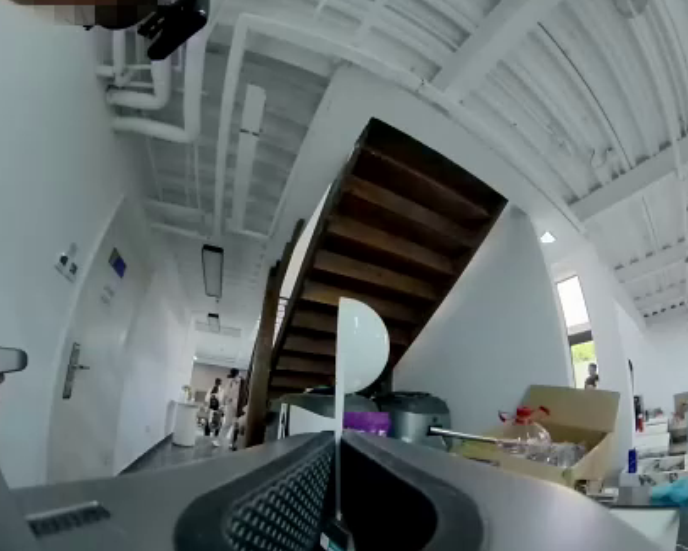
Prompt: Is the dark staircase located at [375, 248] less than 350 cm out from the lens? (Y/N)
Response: Y

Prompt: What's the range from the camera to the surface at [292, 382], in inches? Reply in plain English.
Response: The surface at [292, 382] has a depth from the camera of 93 in.

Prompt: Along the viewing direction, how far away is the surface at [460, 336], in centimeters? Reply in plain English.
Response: In this image, the depth of the surface at [460, 336] is roughly 191 cm.

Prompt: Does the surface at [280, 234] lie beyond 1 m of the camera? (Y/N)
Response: Y

